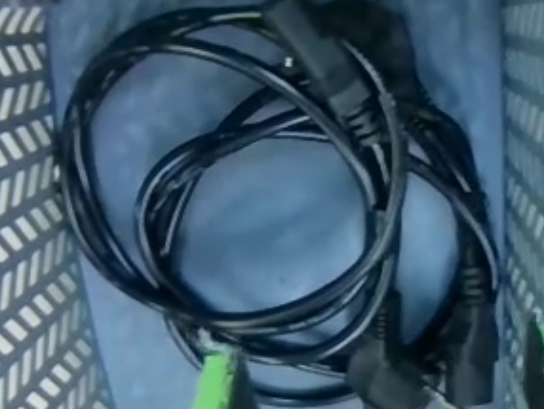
Q1. How far is the point at 316,278 from where the picture was taken?
A: 509 mm
B: 319 mm
A1. B

Q2. Estimate the camera's range to the point at 314,314.
A: 288 mm
B: 452 mm
A2. A

Q3. Tell me the distance from the viewpoint to the point at 436,44.
A: 275 mm
B: 137 mm
A3. A

Q4. Relative to the camera, is the point at 379,221 farther off than the point at 411,200?
A: No
B: Yes
A4. A

Q5. Could you work out the distance between the point at 316,278 and the point at 59,305?
A: 35 mm
B: 80 mm
C: 121 mm
D: 53 mm
A5. C

